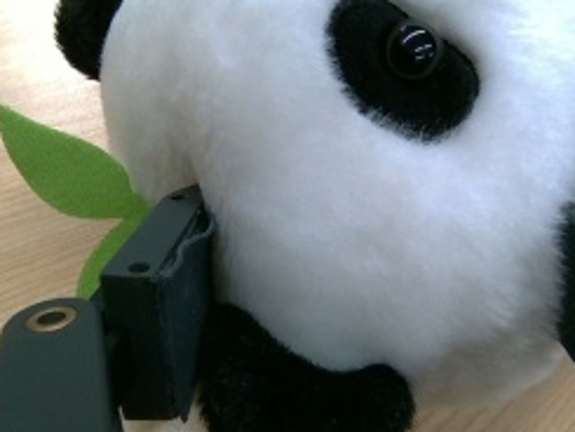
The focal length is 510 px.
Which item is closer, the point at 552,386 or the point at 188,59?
the point at 188,59

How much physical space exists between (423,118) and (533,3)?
0.03 metres

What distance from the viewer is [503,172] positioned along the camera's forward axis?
0.272ft

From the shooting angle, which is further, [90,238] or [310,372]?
[90,238]

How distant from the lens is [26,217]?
16.0 centimetres

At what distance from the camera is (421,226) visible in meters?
0.08

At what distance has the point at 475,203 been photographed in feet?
0.27

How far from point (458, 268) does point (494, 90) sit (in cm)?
3.1

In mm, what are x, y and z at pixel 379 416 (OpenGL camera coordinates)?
(16, -35, -89)

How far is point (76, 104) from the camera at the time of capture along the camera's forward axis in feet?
0.63

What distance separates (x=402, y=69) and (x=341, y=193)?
0.03m

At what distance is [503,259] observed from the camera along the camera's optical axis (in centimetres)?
8.3

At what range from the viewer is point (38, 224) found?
6.28 inches

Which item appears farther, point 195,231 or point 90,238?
point 90,238

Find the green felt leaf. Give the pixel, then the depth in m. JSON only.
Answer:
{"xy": [66, 172], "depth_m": 0.124}

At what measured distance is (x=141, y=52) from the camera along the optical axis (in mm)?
101

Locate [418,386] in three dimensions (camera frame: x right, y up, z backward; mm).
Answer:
(25, -32, -93)

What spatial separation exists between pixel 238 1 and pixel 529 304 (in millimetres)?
72
